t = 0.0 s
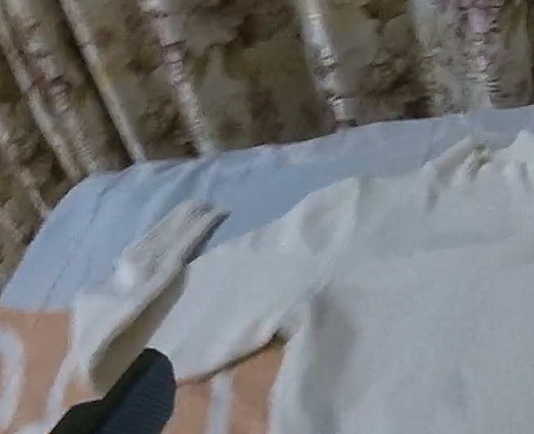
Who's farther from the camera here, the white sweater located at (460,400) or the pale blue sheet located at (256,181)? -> the pale blue sheet
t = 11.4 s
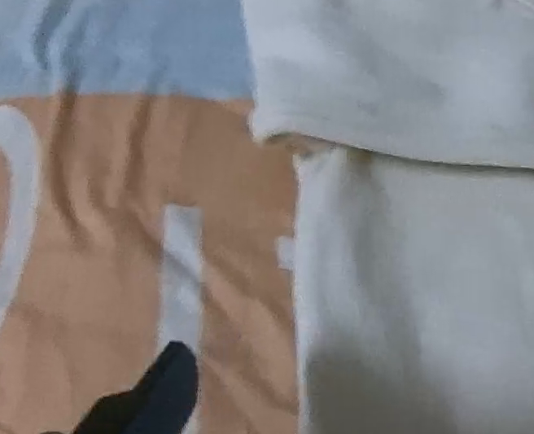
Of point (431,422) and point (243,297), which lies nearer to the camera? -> point (431,422)
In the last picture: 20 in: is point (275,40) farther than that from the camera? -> nope
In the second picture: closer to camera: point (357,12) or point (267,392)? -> point (267,392)
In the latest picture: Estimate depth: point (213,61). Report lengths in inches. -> about 9.9 in
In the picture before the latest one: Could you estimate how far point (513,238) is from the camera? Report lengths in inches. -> about 13.8 in
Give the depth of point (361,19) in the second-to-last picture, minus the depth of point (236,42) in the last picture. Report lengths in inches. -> 16.1 in
